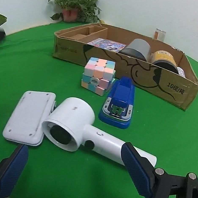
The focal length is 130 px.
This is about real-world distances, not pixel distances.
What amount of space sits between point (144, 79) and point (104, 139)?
0.20 metres

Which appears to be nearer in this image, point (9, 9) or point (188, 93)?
point (188, 93)

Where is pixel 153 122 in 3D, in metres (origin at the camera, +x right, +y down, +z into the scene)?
(0.104, 0.042, 0.235)

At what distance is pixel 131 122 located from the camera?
0.755 feet

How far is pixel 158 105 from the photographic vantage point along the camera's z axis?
0.899 ft

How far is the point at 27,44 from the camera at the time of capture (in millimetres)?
495

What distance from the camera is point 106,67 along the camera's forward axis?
0.27 m

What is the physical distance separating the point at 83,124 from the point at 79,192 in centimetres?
8.8

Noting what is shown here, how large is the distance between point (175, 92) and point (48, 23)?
1177 mm

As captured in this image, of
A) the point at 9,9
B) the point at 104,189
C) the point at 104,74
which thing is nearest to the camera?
the point at 104,189

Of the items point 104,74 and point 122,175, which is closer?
point 122,175

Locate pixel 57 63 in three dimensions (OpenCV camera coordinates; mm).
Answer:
(-114, -102, 358)

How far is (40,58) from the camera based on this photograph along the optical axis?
378 millimetres

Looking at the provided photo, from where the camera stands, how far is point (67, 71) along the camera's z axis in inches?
13.03

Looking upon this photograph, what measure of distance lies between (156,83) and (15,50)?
525mm

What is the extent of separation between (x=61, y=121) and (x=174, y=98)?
26.9cm

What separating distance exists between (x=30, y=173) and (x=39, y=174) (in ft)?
0.04

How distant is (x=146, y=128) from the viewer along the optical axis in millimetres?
221

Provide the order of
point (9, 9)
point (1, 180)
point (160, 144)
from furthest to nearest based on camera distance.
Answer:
point (9, 9)
point (160, 144)
point (1, 180)

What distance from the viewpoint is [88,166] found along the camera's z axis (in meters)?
0.16

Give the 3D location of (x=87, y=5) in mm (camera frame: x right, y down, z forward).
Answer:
(-60, -813, 944)

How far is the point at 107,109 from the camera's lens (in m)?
0.23

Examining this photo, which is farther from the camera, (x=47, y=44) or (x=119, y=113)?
(x=47, y=44)
